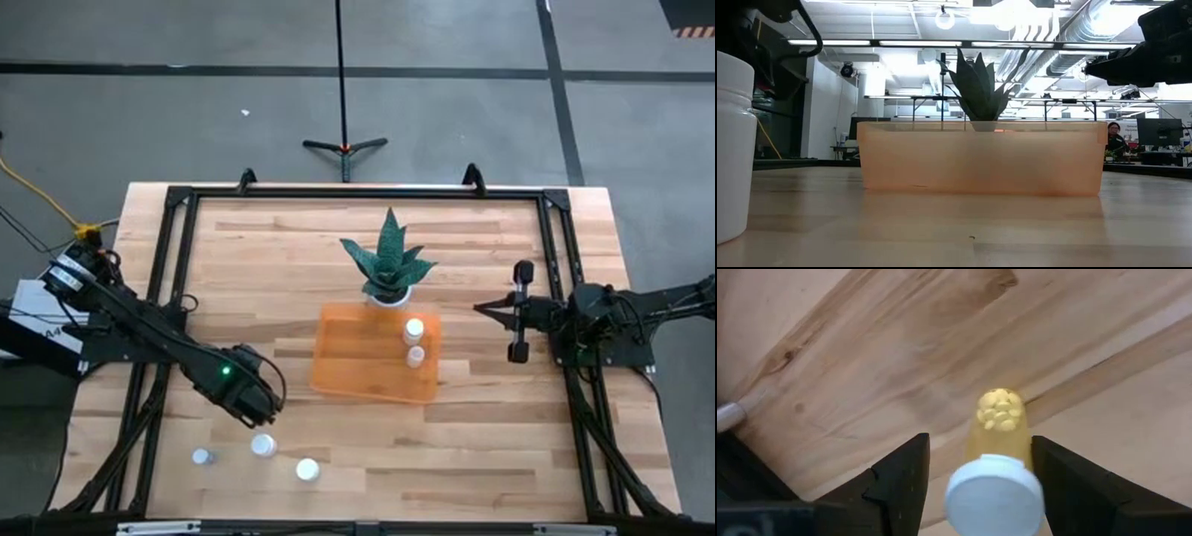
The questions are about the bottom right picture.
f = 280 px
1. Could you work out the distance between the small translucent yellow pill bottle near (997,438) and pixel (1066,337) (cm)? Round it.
Roughly 5 cm
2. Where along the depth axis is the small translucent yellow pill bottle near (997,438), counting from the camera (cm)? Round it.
Roughly 9 cm
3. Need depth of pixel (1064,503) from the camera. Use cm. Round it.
Roughly 8 cm
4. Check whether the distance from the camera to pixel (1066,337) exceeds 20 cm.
No
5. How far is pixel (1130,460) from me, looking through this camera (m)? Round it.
Roughly 0.13 m
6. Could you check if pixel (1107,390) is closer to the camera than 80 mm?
No
